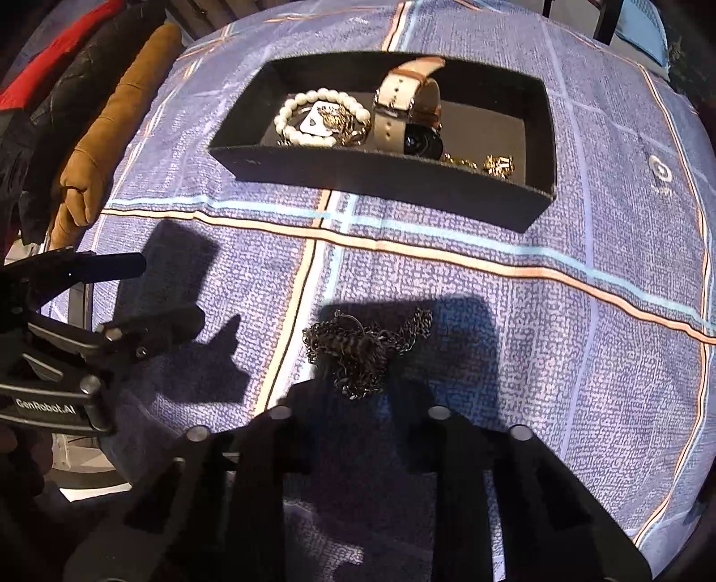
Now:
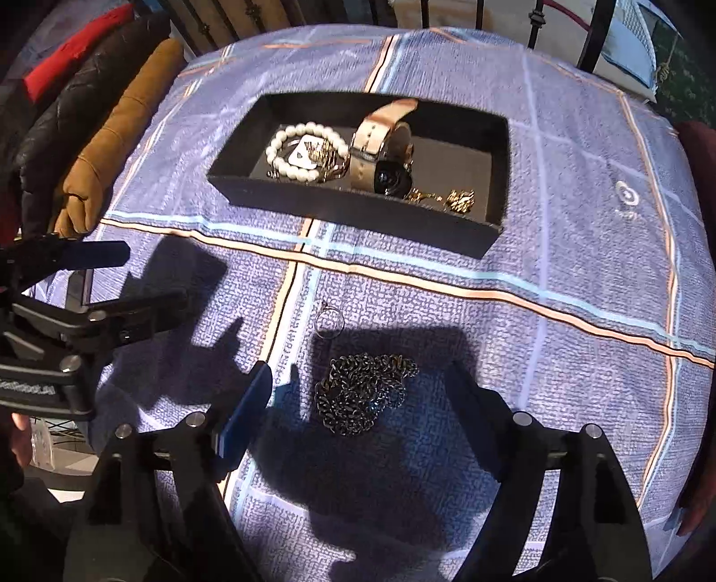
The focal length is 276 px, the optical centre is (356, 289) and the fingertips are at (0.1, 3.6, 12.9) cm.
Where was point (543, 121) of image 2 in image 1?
[571, 89]
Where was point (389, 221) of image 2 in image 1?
[421, 189]
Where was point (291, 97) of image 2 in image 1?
[300, 62]
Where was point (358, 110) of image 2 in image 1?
[374, 75]
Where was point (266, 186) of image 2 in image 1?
[277, 154]
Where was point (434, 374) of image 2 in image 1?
[485, 367]
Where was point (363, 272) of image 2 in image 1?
[394, 249]
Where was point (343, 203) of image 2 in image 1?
[367, 167]
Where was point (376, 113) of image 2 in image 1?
[401, 67]
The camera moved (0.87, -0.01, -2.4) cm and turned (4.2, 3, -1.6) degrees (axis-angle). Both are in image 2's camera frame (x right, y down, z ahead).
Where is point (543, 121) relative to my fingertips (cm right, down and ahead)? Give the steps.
Same point in image 1: (571, 89)
Lens distortion: too large to triangulate
Depth ≈ 17.9 cm
Right of the camera ≈ 17.7 cm
Down from the camera ≈ -15.9 cm
From the fingertips = (right, down, depth) - fingertips = (17.7, -15.9, 17.9) - (0.1, 3.6, 12.9) = (17.6, -19.5, 5.0) cm
Is that point where the fingertips would close? no
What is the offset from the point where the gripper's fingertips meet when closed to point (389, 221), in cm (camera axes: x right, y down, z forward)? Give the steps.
Same point in image 1: (421, 189)
Lens distortion: too large to triangulate
Depth ≈ 16.0 cm
Right of the camera = (x - centre x) * depth / focal length = (389 - 356) * 16.0 / 276 = 1.9 cm
Down from the camera = (y - centre y) * depth / focal length = (221 - 289) * 16.0 / 276 = -3.9 cm
From the fingertips = (right, down, depth) - fingertips = (1.9, -3.9, 16.0) - (0.1, 3.6, 12.9) = (1.8, -7.5, 3.1) cm
Is that point where the fingertips would close? no
